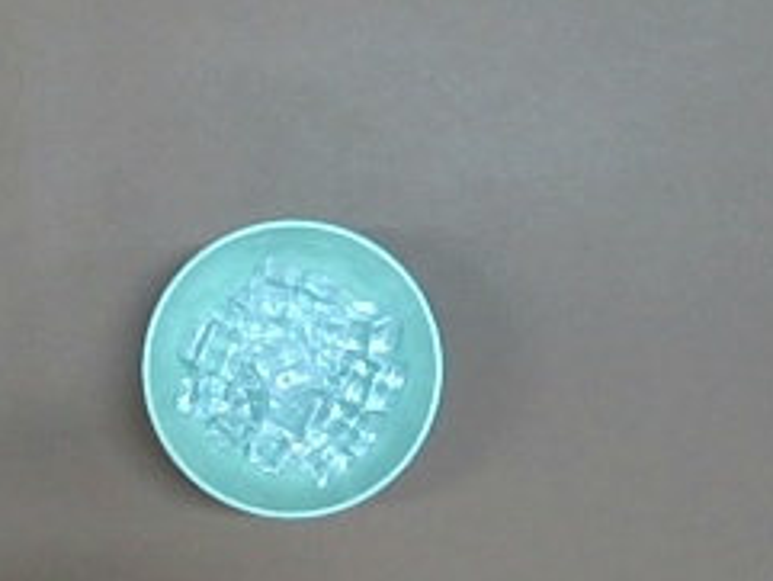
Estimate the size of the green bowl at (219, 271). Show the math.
Real size: about 13.9 cm
Edge pixels: (142, 370), (441, 370)
Apparent size = 441 - 142 = 299 px
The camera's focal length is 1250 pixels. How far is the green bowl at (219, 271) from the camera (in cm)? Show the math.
Distance = focal length * real size / apparent size = 1250 * 13.9 / 299 = 58.1 cm
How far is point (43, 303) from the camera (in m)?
0.61
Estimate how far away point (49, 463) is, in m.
0.62
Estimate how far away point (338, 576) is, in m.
0.62
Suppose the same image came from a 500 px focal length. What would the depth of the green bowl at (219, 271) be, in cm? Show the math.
Distance = focal length * real size / apparent size = 500 * 13.9 / 299 = 23.2 cm
